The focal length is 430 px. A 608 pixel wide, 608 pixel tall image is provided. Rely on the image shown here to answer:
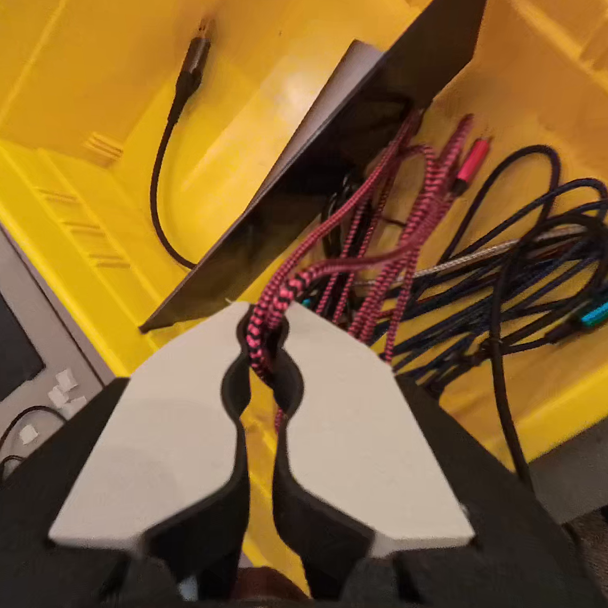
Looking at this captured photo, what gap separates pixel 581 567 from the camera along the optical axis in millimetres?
61

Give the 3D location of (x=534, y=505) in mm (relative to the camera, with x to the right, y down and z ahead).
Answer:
(35, 32, 69)

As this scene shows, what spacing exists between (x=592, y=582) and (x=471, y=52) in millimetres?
220

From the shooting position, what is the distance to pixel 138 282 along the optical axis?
0.223 m

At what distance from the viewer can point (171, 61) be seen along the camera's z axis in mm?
266

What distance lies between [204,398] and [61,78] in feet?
0.732

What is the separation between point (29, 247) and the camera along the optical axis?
0.601ft

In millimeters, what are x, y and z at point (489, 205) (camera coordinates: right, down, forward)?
(88, -45, 225)

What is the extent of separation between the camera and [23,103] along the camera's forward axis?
0.721ft

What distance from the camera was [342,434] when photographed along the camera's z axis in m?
0.079

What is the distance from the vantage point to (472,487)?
0.232 ft

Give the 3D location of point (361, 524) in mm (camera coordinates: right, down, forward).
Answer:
(8, 34, 63)

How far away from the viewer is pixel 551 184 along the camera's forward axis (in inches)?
8.37

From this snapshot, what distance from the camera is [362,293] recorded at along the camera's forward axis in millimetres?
232
